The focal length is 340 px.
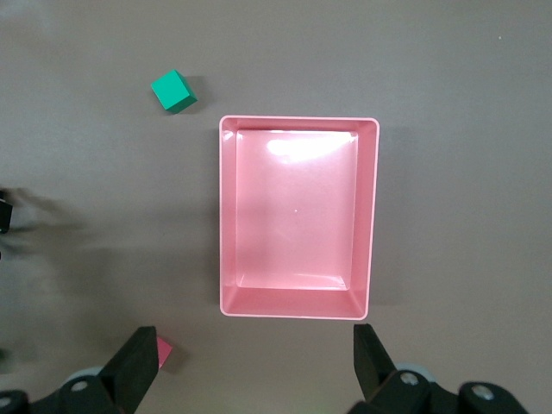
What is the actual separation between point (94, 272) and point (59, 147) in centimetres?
24.9

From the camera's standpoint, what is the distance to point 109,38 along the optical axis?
0.58 meters

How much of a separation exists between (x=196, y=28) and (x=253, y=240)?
0.39 m

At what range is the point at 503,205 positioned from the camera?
0.60m

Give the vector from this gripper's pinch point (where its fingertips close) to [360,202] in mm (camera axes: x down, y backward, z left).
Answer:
(-70, -417, -155)

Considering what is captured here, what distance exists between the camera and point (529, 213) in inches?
23.79

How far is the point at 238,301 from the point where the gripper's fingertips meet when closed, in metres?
0.45

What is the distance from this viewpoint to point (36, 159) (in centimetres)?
62.0

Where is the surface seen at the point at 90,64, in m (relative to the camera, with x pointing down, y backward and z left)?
(-0.257, -0.590, 0.333)

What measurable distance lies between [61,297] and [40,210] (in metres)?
0.18

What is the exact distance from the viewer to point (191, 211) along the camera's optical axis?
2.056 feet

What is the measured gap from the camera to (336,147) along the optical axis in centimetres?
59.9

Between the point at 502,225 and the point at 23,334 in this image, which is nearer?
the point at 502,225

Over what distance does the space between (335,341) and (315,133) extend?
404mm

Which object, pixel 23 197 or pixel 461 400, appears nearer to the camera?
pixel 461 400

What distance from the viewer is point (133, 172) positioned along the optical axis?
0.62 meters

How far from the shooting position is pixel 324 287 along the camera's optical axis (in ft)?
2.11

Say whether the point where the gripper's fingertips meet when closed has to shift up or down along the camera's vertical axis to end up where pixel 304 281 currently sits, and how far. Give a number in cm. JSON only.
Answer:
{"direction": "down", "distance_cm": 8.1}

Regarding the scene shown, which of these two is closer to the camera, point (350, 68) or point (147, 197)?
point (350, 68)

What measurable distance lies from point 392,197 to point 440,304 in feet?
0.76

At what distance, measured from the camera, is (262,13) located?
56.7cm

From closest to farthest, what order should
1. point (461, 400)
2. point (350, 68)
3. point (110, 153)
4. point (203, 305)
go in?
point (461, 400) < point (350, 68) < point (110, 153) < point (203, 305)

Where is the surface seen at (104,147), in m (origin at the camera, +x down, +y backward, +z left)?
(-0.112, -0.613, 0.320)

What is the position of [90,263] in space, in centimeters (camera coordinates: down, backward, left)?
(10.8, -64.9, 36.6)

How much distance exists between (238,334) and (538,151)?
65.0 cm

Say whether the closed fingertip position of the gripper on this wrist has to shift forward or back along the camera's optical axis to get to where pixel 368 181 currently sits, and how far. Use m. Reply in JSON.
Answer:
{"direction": "forward", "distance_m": 0.371}

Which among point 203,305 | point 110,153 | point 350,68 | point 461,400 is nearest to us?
point 461,400
